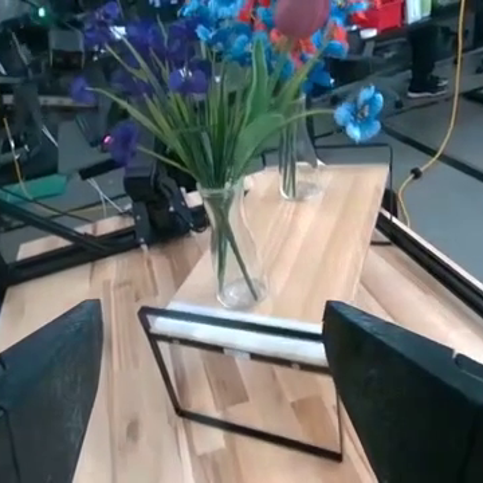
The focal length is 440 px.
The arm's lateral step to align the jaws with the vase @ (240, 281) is 6 cm right.
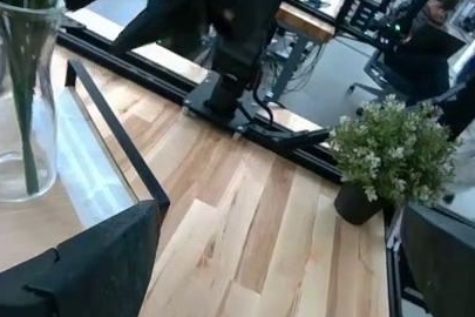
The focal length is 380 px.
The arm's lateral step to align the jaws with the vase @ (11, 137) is 17 cm left.
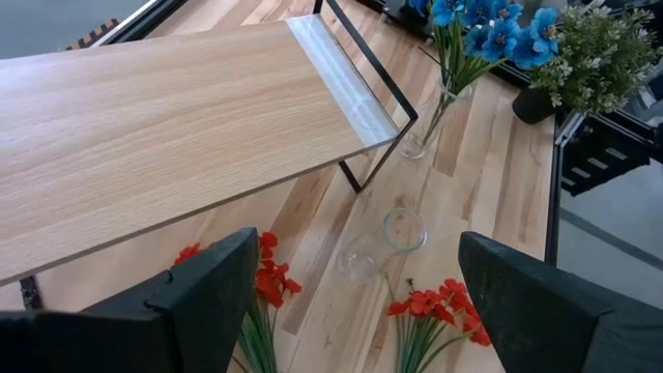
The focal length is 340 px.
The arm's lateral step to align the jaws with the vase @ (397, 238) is 8 cm right.
